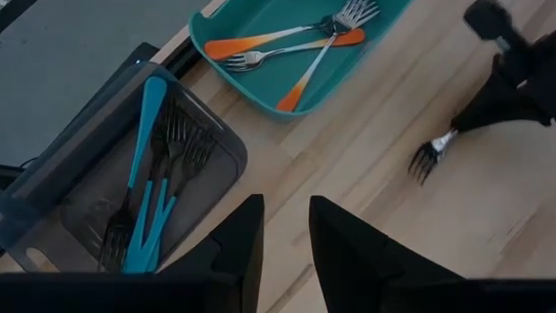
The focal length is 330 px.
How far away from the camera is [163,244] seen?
1.108 feet

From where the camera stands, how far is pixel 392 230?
356mm

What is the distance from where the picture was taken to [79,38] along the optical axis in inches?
48.22

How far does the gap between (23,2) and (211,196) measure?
4.705 feet

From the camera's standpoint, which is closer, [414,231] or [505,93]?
[505,93]

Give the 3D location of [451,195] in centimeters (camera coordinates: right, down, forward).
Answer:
(18.7, 4.2, 36.6)

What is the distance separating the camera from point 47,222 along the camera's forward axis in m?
0.327

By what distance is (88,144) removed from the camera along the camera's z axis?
0.317 metres

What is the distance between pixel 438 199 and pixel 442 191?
0.010 metres

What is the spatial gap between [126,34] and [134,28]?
0.039 metres

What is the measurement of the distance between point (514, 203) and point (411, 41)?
0.212 m

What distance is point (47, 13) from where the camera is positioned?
4.045ft

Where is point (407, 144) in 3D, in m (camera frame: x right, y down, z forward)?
(0.142, -0.014, 0.372)

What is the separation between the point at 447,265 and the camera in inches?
13.95

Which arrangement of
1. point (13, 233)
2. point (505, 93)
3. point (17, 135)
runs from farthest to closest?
point (17, 135) > point (505, 93) > point (13, 233)

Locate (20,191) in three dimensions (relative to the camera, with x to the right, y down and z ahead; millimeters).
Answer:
(-238, 32, 293)

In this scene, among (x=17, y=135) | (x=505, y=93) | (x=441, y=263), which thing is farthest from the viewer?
(x=17, y=135)

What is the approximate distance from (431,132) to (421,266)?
346mm

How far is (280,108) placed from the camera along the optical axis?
364 mm

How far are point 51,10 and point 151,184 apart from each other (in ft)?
4.316

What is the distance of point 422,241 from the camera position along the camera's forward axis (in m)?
0.356
